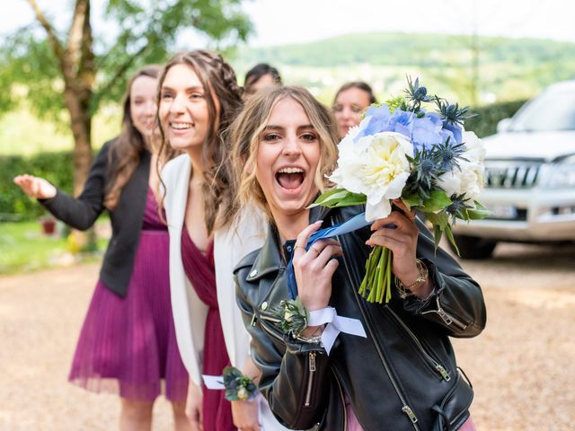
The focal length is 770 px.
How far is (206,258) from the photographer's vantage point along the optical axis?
3068mm

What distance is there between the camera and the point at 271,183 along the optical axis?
2.35m

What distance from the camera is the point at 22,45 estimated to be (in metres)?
13.0

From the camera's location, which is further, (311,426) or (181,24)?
(181,24)

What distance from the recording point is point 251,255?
8.14 ft

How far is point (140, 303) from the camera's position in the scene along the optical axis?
4090 millimetres

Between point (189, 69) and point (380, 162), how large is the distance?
68.6 inches

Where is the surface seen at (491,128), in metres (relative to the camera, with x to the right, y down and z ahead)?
(4.20, -1.78, 15.81)

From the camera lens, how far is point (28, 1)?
1230 cm

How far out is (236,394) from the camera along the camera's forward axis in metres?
2.54

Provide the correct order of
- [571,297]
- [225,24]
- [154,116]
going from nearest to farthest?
1. [154,116]
2. [571,297]
3. [225,24]

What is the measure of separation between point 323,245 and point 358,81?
342 cm

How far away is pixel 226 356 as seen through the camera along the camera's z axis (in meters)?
3.05

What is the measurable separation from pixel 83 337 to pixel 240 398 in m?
1.94

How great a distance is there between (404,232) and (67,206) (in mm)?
2681

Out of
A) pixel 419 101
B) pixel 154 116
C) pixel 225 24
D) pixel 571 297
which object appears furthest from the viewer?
pixel 225 24

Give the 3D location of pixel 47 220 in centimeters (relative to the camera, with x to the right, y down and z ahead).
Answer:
(-527, 11, 1689)

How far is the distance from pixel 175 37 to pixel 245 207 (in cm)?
1034

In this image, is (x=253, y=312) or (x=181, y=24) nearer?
(x=253, y=312)

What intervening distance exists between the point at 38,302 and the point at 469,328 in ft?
28.6

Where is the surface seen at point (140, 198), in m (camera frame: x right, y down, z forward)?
(-0.78, -0.09, 4.10)

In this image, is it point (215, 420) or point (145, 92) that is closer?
point (215, 420)

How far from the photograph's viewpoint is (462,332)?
2014 mm
